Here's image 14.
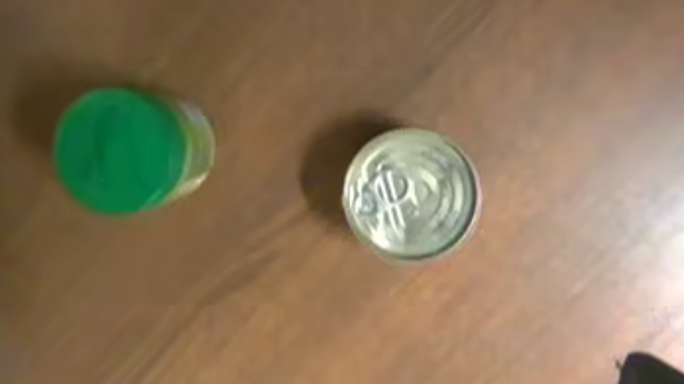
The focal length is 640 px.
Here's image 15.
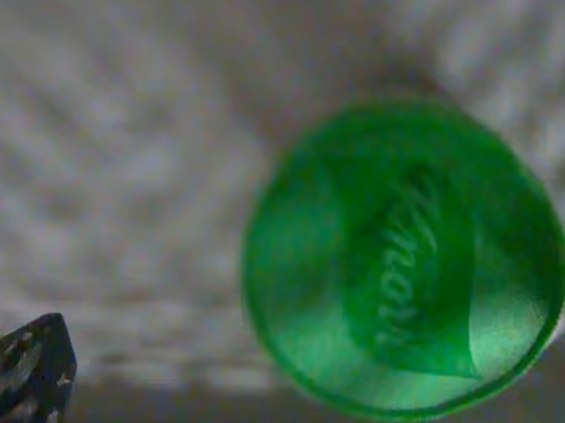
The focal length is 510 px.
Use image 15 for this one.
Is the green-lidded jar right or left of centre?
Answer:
right
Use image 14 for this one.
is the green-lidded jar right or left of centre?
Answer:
left
